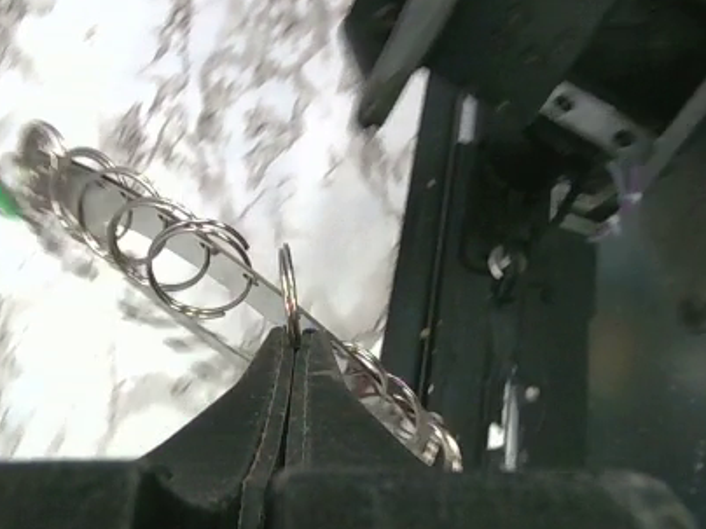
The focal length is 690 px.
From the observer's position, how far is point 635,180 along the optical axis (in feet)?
1.952

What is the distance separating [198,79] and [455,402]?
0.979 feet

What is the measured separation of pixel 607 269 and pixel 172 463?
52.7cm

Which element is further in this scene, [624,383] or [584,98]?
[624,383]

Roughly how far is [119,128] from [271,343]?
382 millimetres

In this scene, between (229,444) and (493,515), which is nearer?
(493,515)

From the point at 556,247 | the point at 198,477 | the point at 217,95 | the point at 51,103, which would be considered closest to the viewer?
the point at 198,477

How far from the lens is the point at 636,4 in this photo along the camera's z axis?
18.6cm

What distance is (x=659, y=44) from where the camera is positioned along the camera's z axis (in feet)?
0.626

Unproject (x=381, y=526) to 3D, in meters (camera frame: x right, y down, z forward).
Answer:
(0.001, 0.012, 0.032)

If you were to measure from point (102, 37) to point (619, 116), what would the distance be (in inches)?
16.15

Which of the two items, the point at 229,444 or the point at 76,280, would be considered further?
the point at 76,280

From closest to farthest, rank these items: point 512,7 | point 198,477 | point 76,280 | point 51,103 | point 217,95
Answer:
point 198,477 → point 512,7 → point 76,280 → point 51,103 → point 217,95

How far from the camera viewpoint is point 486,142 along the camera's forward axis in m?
0.549

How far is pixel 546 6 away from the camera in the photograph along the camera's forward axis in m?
0.182

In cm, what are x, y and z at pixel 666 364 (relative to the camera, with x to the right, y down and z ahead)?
(24.3, 7.7, 53.8)

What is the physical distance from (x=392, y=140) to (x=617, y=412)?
10.42 inches

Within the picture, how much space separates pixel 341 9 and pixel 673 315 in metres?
0.369

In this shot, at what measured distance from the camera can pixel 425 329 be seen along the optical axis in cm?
49.1

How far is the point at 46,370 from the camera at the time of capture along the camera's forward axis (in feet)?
1.308

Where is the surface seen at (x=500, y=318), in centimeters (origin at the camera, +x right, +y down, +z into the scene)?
(10.8, 4.0, 50.7)

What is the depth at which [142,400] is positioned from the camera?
0.410 meters

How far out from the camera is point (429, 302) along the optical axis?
1.640 ft
